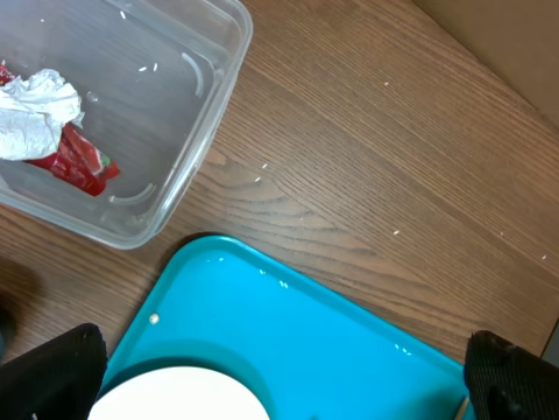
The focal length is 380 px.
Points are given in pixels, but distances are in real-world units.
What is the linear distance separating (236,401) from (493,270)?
0.329 metres

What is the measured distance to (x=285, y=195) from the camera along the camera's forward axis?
0.379m

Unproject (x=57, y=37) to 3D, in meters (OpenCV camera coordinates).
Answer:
(-0.187, -0.145, 0.321)

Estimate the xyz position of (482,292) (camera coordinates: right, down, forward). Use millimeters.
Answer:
(242, 98, 443)

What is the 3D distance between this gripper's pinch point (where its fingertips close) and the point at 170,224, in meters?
0.276

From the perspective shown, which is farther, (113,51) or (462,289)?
(462,289)

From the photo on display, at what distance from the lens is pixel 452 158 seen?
42.6 cm

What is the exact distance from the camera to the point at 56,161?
29.9 cm

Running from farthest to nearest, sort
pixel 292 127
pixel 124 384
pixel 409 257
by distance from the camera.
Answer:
pixel 409 257 → pixel 292 127 → pixel 124 384

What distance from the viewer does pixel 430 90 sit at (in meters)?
0.415

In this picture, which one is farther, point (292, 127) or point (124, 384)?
point (292, 127)

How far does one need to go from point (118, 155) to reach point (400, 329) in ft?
1.093

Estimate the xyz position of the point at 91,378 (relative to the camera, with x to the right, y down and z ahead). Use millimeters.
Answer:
(-45, 40, 90)

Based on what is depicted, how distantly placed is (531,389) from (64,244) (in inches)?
13.77

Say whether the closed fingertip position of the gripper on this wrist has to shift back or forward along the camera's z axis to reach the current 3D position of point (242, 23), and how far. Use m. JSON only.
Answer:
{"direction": "forward", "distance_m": 0.160}

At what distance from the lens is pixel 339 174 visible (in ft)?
1.286

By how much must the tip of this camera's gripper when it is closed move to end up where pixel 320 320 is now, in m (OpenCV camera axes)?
(0.042, 0.079, 0.294)

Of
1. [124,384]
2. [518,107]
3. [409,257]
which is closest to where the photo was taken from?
[124,384]

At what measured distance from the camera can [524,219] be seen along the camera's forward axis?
0.455 meters

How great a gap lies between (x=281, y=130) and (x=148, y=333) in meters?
0.228

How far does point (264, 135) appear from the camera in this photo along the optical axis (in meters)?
0.371

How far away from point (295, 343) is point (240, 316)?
0.211 feet

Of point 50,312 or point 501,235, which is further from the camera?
point 501,235

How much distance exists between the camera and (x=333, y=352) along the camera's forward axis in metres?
0.394

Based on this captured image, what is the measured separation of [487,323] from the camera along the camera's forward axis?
447mm

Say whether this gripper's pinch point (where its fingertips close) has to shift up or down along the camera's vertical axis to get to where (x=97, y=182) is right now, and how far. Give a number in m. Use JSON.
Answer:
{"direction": "up", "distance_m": 0.056}

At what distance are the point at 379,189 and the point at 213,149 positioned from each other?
17.8 cm
